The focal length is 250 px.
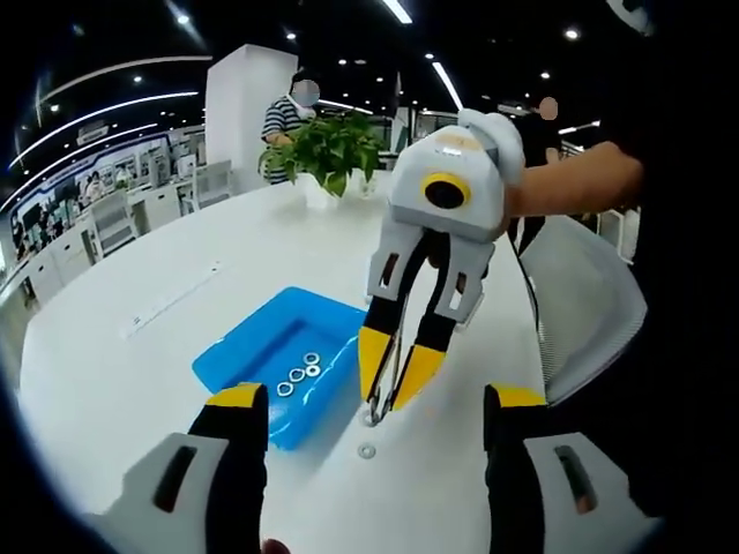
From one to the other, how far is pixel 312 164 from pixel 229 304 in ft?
1.58

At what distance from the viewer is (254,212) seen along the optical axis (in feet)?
2.50

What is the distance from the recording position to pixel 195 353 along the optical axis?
0.805 ft

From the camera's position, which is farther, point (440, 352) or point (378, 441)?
point (378, 441)

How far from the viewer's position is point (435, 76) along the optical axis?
3402mm

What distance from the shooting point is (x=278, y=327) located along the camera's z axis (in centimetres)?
28.8

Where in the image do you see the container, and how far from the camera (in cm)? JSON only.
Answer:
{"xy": [248, 347], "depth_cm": 24.4}

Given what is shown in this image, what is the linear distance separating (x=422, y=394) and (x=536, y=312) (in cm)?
27.4

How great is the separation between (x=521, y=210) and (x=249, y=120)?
3.35 meters

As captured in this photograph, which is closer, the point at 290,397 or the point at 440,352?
the point at 440,352

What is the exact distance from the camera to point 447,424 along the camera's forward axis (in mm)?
202

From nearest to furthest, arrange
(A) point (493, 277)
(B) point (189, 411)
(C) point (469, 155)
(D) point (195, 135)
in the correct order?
(C) point (469, 155), (B) point (189, 411), (A) point (493, 277), (D) point (195, 135)

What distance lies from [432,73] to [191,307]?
509.8 centimetres

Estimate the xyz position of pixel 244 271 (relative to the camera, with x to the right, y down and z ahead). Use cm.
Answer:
(-25.2, -1.0, 42.5)

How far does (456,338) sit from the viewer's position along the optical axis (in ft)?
1.01

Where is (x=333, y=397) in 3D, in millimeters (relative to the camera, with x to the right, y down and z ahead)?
(-42, 123, 225)

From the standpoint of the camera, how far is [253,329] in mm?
250

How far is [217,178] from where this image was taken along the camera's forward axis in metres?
2.08

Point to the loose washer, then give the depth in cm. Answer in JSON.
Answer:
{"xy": [367, 451], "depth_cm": 17.7}
